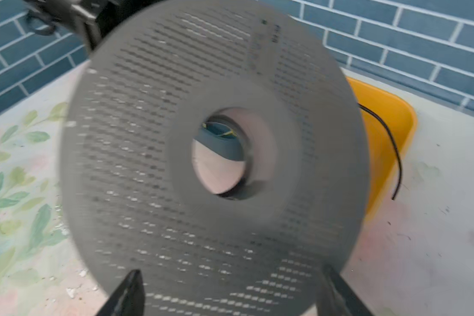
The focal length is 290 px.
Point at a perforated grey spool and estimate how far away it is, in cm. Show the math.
Pixel: (203, 56)
Opposite edges: (61, 182), (368, 156)
Size in pixels = √((368 - 61)² + (182 - 156)²) = 308 px
True size ≈ 19.2 cm
Distance = focal length × true size / size in pixels = 290 × 19.2 / 308 = 18.1 cm
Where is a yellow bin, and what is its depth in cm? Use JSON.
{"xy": [386, 103], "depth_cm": 46.2}
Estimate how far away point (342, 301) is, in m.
0.076
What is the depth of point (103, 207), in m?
0.153
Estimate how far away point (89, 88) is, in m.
0.160
